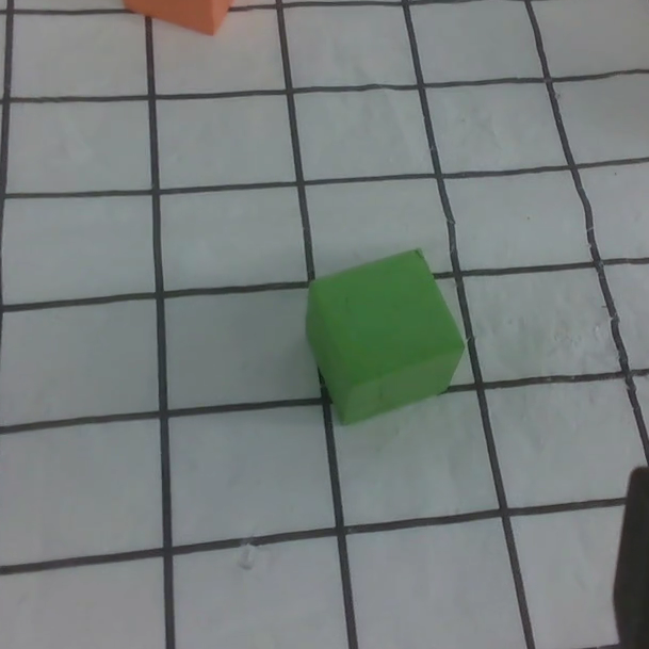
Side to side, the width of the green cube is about 4 cm.
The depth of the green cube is 27 cm.
